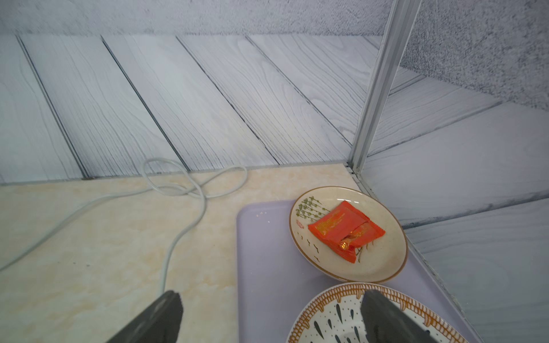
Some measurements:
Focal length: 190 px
Quick one, camera's view: which side of the red wrapper located at [346, 230] is closer to the gripper, left or right?
A) left
B) right
A) left
Suppose a hand presses on the camera-view left side of the red wrapper located at [346, 230] and shoves it sideways; will the red wrapper located at [346, 230] go toward the gripper or away from the gripper?
A) away from the gripper
B) toward the gripper
A) away from the gripper
